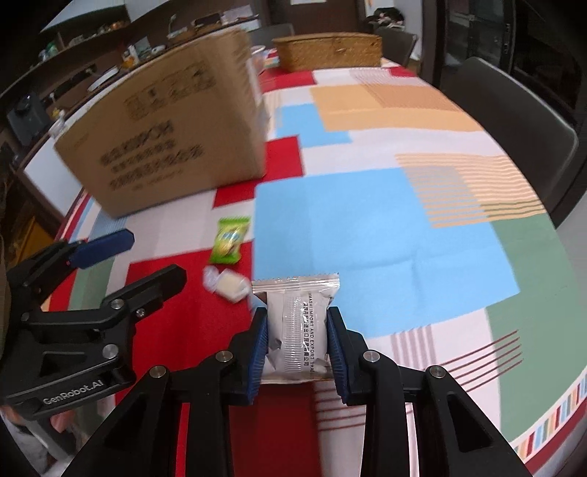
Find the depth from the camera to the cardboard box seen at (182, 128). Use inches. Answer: 6.0 inches
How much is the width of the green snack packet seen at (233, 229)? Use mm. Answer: 23 millimetres
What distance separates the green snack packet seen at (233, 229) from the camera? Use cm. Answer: 17.9 centimetres
